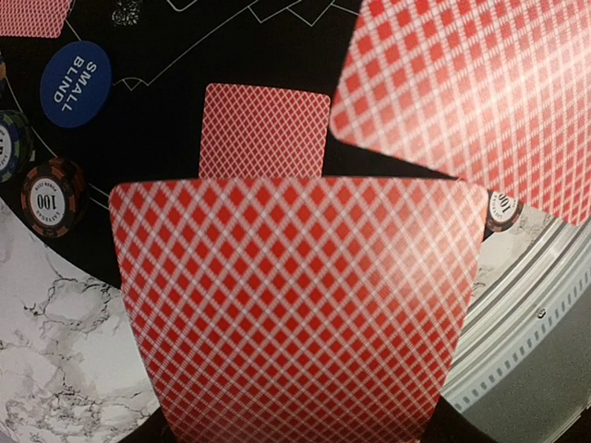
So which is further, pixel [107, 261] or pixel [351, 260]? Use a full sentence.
Between pixel [351, 260] and pixel [107, 261], the one that lies farther from the camera is pixel [107, 261].
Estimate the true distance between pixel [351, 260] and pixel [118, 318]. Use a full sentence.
The estimated distance from pixel [118, 318] to pixel [351, 260] is 187 mm.
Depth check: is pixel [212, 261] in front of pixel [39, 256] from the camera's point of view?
yes
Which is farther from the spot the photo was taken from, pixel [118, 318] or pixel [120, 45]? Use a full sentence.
Measured from the camera, the farther of pixel [118, 318] and pixel [120, 45] is pixel [118, 318].
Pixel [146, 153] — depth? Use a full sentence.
In camera coordinates, pixel [146, 153] has a depth of 145 mm.
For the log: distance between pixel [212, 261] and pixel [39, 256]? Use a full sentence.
The estimated distance from pixel [39, 256] to pixel [212, 261] is 193 mm.
